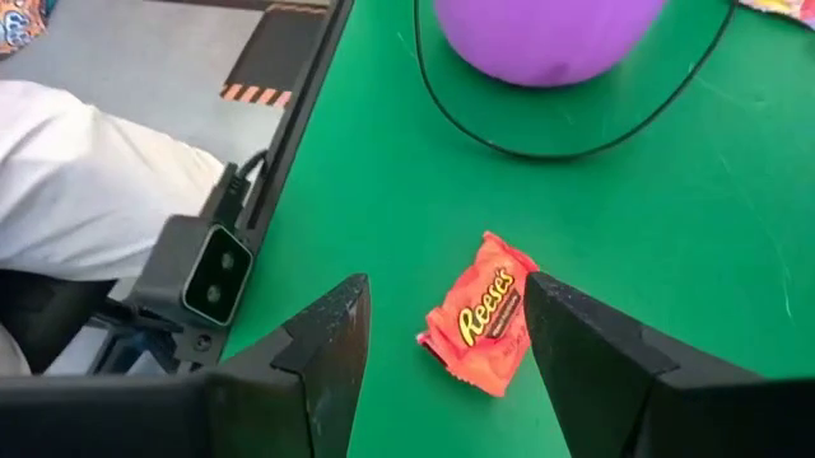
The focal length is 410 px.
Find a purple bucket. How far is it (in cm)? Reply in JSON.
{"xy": [539, 43], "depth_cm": 24.4}
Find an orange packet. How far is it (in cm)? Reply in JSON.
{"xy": [476, 337], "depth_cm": 20.0}
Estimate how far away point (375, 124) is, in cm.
29.2
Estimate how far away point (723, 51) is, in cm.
31.0
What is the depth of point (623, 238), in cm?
24.4
